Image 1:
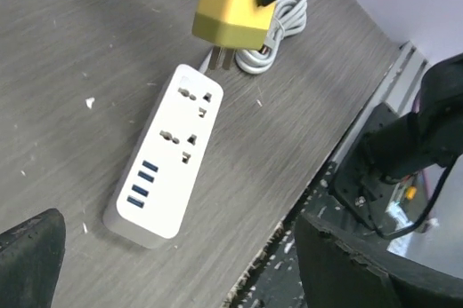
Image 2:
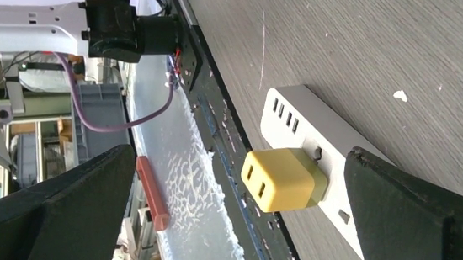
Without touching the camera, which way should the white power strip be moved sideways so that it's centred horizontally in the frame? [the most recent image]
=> left
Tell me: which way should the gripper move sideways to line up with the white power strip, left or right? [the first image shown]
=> left
